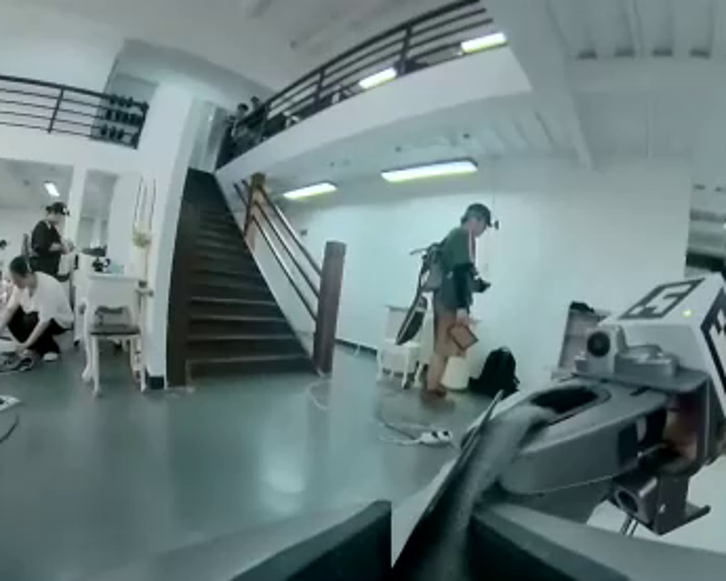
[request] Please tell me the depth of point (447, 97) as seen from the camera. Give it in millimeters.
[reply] 2288mm
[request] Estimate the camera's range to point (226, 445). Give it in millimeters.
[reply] 1408mm
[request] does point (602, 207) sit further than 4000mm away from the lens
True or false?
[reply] False
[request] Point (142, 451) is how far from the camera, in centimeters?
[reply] 121.3cm
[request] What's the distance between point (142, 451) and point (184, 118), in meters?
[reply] 2.049m
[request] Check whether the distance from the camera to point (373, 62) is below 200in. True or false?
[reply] True
